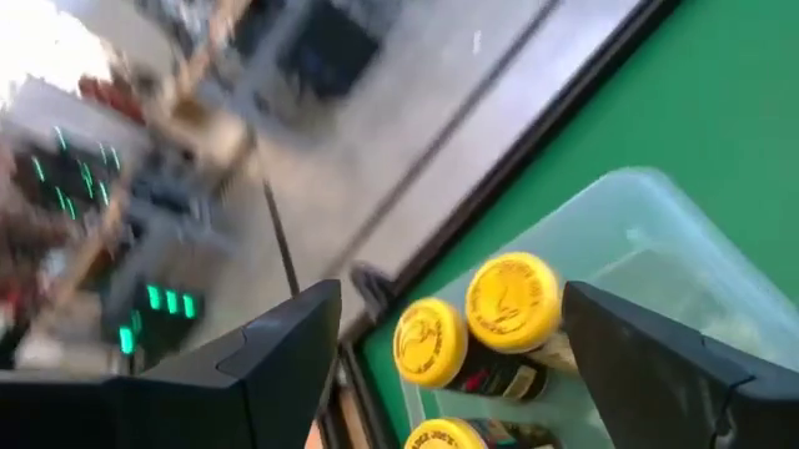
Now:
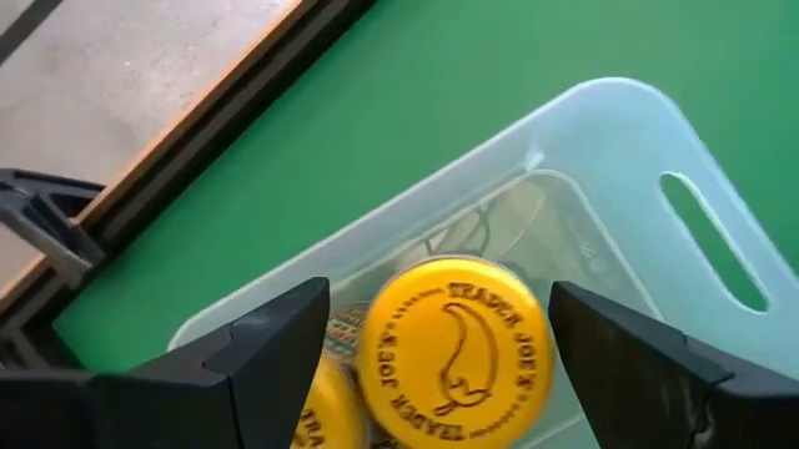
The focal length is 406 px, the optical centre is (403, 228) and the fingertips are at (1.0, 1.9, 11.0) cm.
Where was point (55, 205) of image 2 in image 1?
[375, 281]
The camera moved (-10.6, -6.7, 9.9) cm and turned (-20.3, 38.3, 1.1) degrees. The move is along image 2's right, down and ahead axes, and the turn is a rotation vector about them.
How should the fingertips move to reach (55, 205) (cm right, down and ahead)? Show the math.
In image 1: (375, 281)
Lens distortion: small
Without the rotation = (375, 281) rotated by (20.3, -38.3, -1.1) degrees = (26, 126)
Disparity in y = 126 - 205 = -79 px
Pixels from centre = 126 - 228 = -102 px
Depth = (focal length * move down - pixels from centre * move ahead) / disparity = (406 * (-6.7) - (-102) * 9.9) / (-79) = (-2720.2 - (-1009.8)) / (-79) = -1710.4 / (-79) = 21.7 cm
Right of the camera: about -18.9 cm
Down from the camera: about -1.3 cm
Offset = (right, down, depth) - fingertips = (-18.9, -1.3, 21.7) - (1.0, 1.9, 11.0) = (-19.9, -3.2, 10.7) cm
Between the fingers? no
